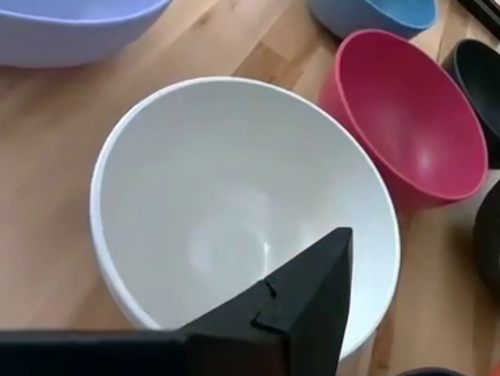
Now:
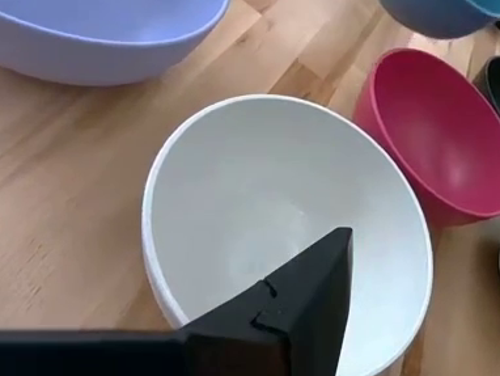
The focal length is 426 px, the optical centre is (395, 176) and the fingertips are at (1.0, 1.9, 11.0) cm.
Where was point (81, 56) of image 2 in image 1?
[23, 36]
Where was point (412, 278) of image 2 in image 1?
[379, 264]
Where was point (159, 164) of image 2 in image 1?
[106, 150]
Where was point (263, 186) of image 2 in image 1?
[225, 173]
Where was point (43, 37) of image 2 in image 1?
out of view
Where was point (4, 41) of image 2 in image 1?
out of view
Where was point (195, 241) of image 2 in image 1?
[152, 232]
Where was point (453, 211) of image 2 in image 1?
[422, 195]
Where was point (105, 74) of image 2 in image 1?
[50, 55]
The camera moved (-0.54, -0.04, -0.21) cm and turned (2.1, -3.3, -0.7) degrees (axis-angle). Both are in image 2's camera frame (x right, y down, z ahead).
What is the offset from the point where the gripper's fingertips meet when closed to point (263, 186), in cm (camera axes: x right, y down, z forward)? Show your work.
In image 1: (225, 173)
Lens distortion: small
Without the rotation = (225, 173) rotated by (-2.1, 3.3, 0.7) degrees = (253, 187)
Parallax in x = 253 − 263 = -10 px
Pixels from centre = 253 − 395 = -142 px
Depth = (focal length × move right − pixels from centre × move ahead) ÷ parallax = (426 × (-0.54) − (-142) × (-0.21)) ÷ (-10) = (-230.04 − 29.82) ÷ (-10) = -259.86 ÷ (-10) = 26.0 cm
Right of the camera = (x − centre x) × depth ÷ focal length = (263 − 395) × 26.0 ÷ 426 = -8.1 cm
Down from the camera = (y − centre y) × depth ÷ focal length = (186 − 176) × 26.0 ÷ 426 = 0.6 cm
Offset = (right, down, depth) − fingertips = (-8.1, 0.6, 26.0) − (1.0, 1.9, 11.0) = (-9.1, -1.3, 15.0) cm
Would the fingertips close on that exact spot? no
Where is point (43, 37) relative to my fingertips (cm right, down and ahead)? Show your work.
In image 1: out of view, so can't triangulate
Depth by eye ≈ 17.7 cm
Right of the camera ≈ -14.9 cm
Down from the camera ≈ -5.9 cm
Offset = (right, down, depth) − fingertips = (-14.9, -5.9, 17.7) − (1.0, 1.9, 11.0) = (-15.9, -7.8, 6.7) cm
Would the fingertips close on that exact spot? no
